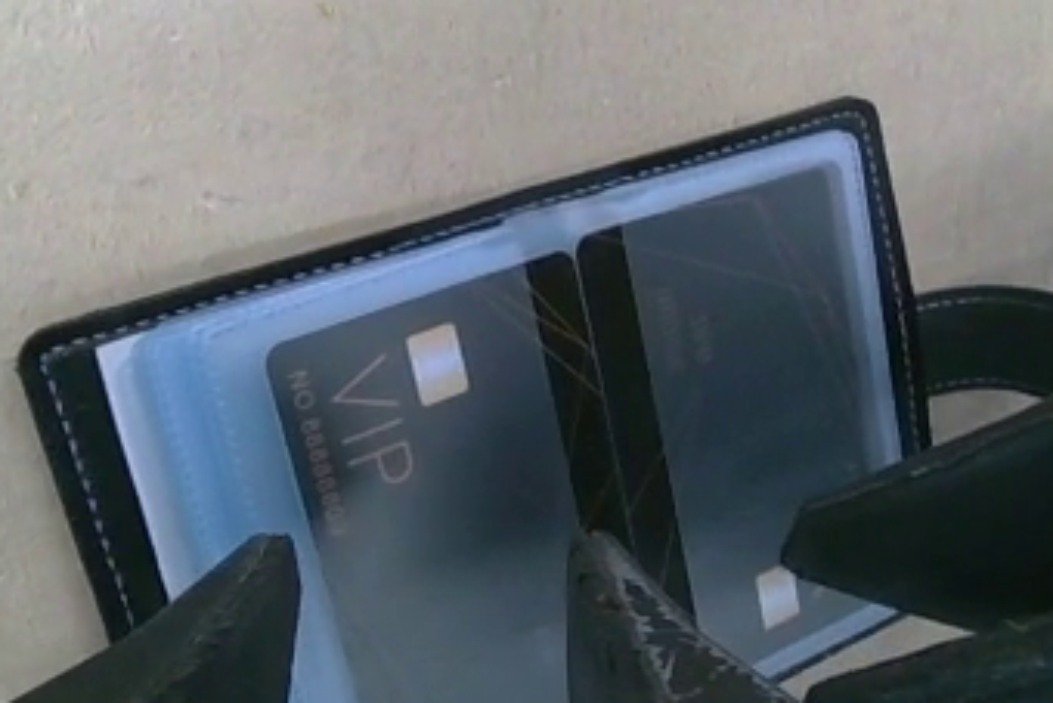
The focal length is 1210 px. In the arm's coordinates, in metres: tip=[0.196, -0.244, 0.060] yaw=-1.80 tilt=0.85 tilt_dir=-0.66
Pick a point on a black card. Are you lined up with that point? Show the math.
Black card: at (422, 425)
Spot straight below the gripper: (346, 512)
Gap right in the image: about 0.013 m
Gap up in the image: about 0.012 m
Image right, in the arm's axes = (cos(yaw), sin(yaw)) = (cos(-1.80), sin(-1.80)) = (-0.227, -0.974)
Image up, in the arm's axes = (-sin(yaw), cos(yaw)) = (0.974, -0.227)
Move = gap right * image right + gap up * image up = 0.013 * (-0.227, -0.974) + 0.012 * (0.974, -0.227) = (0.009, -0.015) m
Goal = tip + move = (0.196, -0.244) + (0.009, -0.015) = (0.205, -0.259) m
Length of the move = sqrt(0.009^2 + (-0.015)^2) = 0.017 m
Lined up (within 0.02 m)? 0.017 < 0.02, so yes
